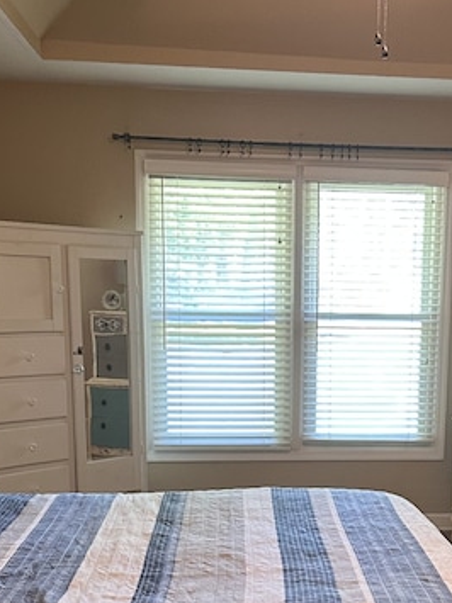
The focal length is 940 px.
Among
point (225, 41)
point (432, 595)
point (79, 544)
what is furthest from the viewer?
point (225, 41)

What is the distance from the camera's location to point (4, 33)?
4.31 m

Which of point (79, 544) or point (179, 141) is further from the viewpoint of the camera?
point (179, 141)

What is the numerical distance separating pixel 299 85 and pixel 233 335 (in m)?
1.37

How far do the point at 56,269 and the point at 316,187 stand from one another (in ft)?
5.05

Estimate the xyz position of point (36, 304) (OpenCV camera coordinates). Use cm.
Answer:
(-88, 3, 464)

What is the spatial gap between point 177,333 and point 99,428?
802mm

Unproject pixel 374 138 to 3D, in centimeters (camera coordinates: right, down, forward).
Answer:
(83, -89, 537)

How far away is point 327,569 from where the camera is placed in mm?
2368

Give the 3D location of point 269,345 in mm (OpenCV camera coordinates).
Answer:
(248, 255, 5408)

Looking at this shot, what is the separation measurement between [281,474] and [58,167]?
207 centimetres

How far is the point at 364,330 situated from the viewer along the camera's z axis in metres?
5.42

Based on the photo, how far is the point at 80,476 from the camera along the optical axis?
4752 mm

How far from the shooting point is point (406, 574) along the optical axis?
2305mm

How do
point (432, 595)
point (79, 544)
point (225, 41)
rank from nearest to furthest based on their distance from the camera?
point (432, 595) → point (79, 544) → point (225, 41)

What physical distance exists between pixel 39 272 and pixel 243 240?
1.24 meters

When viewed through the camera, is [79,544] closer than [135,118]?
Yes

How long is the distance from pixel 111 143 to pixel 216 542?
123 inches

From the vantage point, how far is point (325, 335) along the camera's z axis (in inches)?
213

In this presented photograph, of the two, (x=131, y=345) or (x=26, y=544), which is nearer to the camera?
(x=26, y=544)

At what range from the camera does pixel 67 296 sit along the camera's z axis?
4.77 metres

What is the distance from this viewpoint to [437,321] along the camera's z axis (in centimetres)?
540

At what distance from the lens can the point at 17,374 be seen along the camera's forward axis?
15.0 feet
